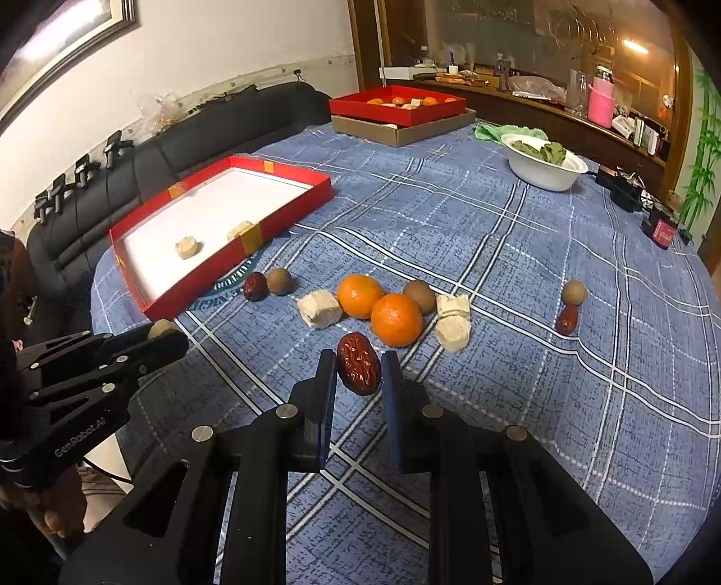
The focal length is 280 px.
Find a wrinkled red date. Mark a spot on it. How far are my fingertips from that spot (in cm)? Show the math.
Where the fingertips would meet: pixel (359, 369), depth: about 12.9 cm
Wrinkled red date: pixel (359, 369), depth: about 11.8 cm
Forward = object depth - fingertip depth = 11.8 - 12.9 = -1.1 cm
Right of the fingertips: about 0.0 cm
Down from the fingertips: about -0.3 cm
Distance = sqrt(forward^2 + right^2 + down^2) = sqrt((-1.1)^2 + 0.0^2 + (-0.3)^2) = 1.1 cm
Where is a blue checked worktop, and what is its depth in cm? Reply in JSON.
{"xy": [518, 251], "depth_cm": 23.3}
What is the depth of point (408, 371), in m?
0.172
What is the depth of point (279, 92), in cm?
107.8
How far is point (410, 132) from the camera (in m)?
0.448
